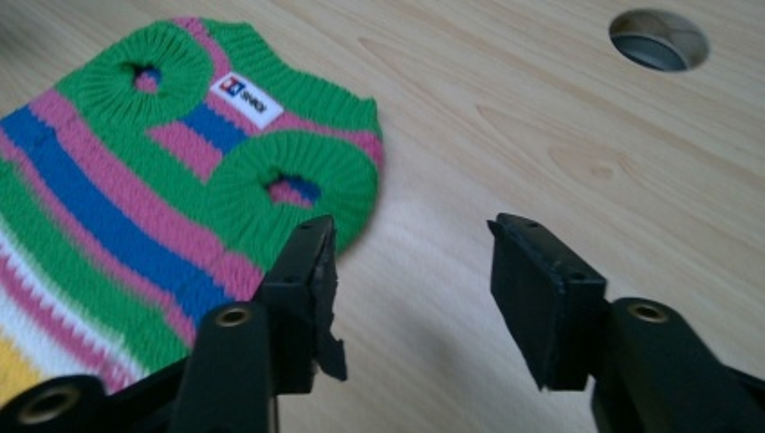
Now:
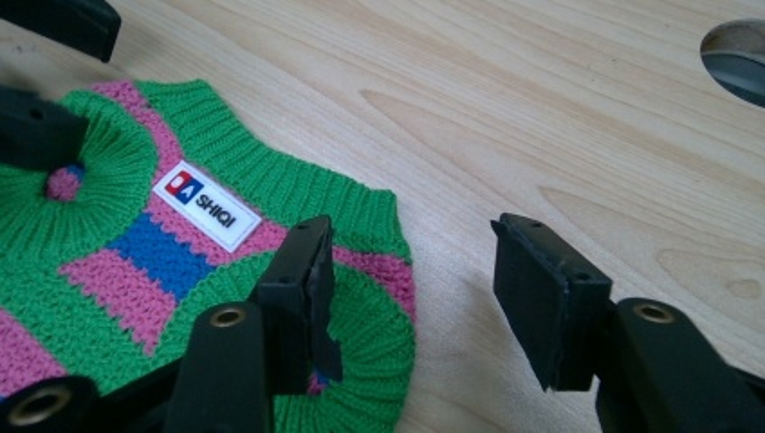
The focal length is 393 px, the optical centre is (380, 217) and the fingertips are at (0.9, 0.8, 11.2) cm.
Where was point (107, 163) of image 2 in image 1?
[178, 70]
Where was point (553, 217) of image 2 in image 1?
[483, 125]
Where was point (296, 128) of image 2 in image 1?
[310, 58]
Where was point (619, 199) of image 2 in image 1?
[531, 116]
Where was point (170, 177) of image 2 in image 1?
[223, 80]
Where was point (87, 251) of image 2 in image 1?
[164, 122]
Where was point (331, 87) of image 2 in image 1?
[337, 34]
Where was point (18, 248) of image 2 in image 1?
[119, 116]
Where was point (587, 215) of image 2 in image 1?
[507, 125]
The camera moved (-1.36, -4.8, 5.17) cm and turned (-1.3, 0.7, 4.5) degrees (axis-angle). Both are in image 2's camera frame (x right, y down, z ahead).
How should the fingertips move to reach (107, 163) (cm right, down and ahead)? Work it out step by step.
In image 1: (178, 70)
Lens distortion: small
Corrected for the turn = (178, 70) rotated by (1.3, -0.7, -4.5) degrees = (159, 76)
Disparity in y = 76 - 163 = -87 px
Pixels from centre = 76 - 217 = -141 px
Depth = (focal length * move down - pixels from centre * move ahead) / disparity = (393 * (-4.8) - (-141) * 5.17) / (-87) = (-1886.4 - (-728.97)) / (-87) = -1157.43 / (-87) = 13.3 cm
Right of the camera ≈ -9.4 cm
Down from the camera ≈ -1.9 cm
Offset = (right, down, depth) - fingertips = (-9.4, -1.9, 13.3) - (0.9, 0.8, 11.2) = (-10.3, -2.7, 2.1) cm
Between the fingers? no
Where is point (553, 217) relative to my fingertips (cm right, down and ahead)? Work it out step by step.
In image 1: (483, 125)
Lens distortion: small
Corrected for the turn = (483, 125) rotated by (1.3, -0.7, -4.5) degrees = (471, 108)
Disparity in y = 108 - 217 = -109 px
Pixels from centre = 108 - 217 = -109 px
Depth = (focal length * move down - pixels from centre * move ahead) / disparity = (393 * (-4.8) - (-109) * 5.17) / (-109) = (-1886.4 - (-563.53)) / (-109) = -1322.87 / (-109) = 12.1 cm
Right of the camera = (x - centre x) * depth / focal length = (553 - 380) * 12.1 / 393 = 5.3 cm
Down from the camera = (y - centre y) * depth / focal length = (217 - 217) * 12.1 / 393 = 0.0 cm
Offset = (right, down, depth) - fingertips = (5.3, 0.0, 12.1) - (0.9, 0.8, 11.2) = (4.4, -0.8, 0.9) cm
Between the fingers? maybe
